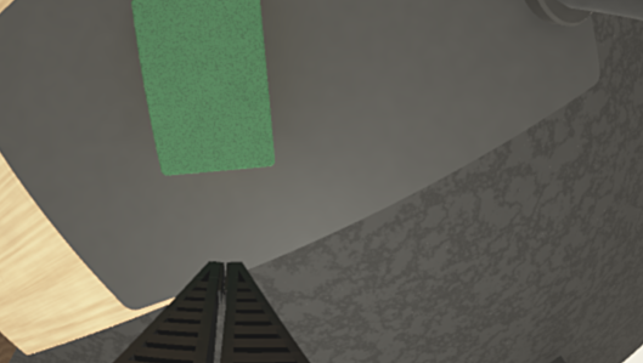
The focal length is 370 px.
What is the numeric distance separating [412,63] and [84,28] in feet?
0.747

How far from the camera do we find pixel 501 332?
175.2 centimetres

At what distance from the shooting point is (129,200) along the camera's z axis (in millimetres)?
256

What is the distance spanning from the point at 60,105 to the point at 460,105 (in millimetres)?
297

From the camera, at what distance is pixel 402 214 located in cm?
124.9

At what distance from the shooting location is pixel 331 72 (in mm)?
238

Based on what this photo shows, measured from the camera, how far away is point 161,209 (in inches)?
10.38

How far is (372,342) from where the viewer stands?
5.137 ft

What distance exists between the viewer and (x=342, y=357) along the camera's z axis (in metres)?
1.585

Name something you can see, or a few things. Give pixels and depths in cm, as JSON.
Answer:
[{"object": "sponge", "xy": [206, 77], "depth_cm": 18.7}]

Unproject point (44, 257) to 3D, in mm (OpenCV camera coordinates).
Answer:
(-254, 80, 271)

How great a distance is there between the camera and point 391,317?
1.499 metres

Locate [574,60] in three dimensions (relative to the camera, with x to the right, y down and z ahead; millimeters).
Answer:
(230, -99, 265)

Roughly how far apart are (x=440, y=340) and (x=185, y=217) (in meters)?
1.733
